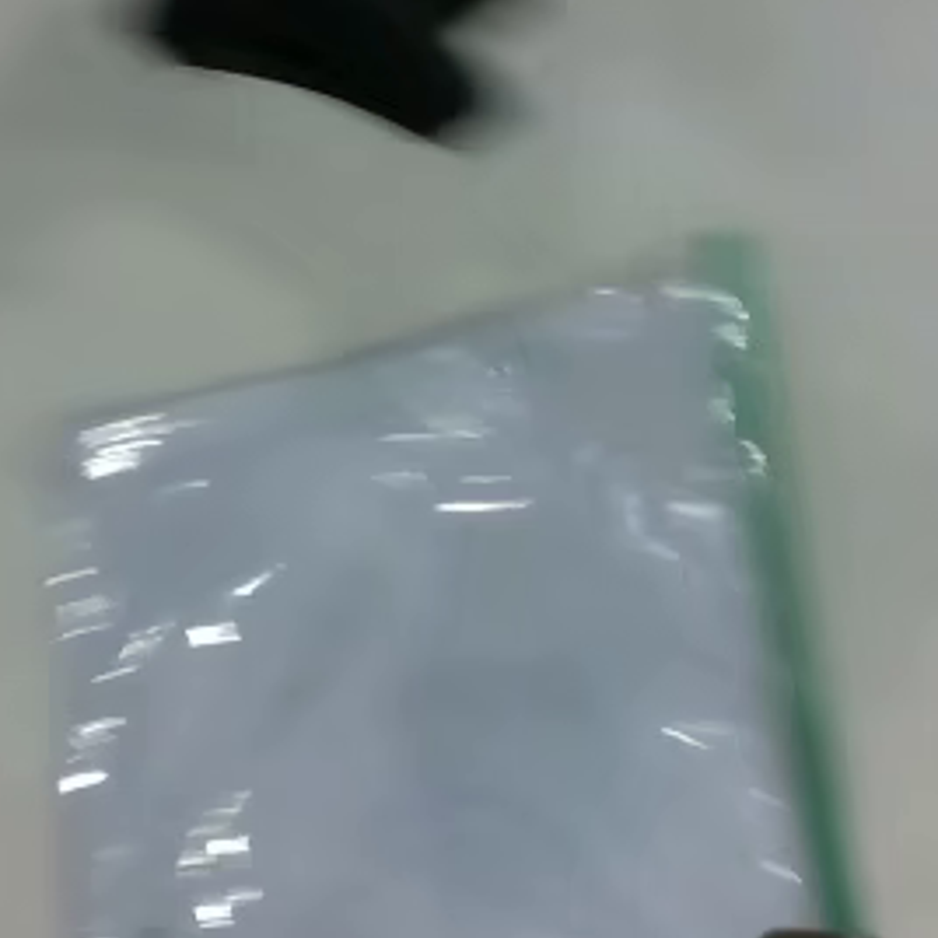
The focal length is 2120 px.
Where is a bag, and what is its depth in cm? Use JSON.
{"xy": [411, 764], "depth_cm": 64.6}
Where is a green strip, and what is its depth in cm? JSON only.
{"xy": [796, 652], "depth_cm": 63.5}
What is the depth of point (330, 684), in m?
0.660
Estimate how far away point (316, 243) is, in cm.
71.5
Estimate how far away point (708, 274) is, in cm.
68.2
